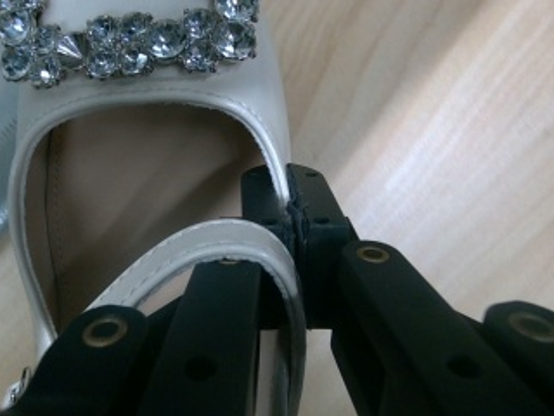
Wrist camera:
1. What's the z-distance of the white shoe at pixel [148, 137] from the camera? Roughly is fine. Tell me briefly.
16 centimeters.
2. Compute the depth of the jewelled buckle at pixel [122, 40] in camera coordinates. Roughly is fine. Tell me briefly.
9 centimeters, roughly.
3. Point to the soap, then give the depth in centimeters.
I can't find the soap in this picture.
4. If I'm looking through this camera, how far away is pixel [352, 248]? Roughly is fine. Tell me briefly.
8 centimeters.
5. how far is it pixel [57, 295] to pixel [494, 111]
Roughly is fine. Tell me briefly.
Just about 21 centimeters.
